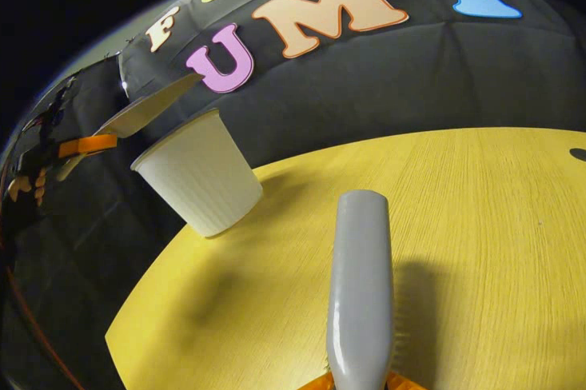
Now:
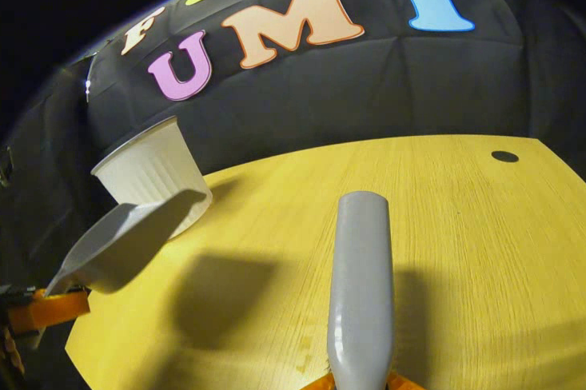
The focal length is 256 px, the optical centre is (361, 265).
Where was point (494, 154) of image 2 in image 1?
[565, 147]
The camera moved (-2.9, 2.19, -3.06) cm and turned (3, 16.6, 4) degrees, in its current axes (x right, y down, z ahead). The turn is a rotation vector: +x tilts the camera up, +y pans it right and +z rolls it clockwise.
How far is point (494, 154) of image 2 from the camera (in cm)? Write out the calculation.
In image 1: (565, 147)
Lens distortion: too large to triangulate
Depth by eye ≈ 37.1 cm
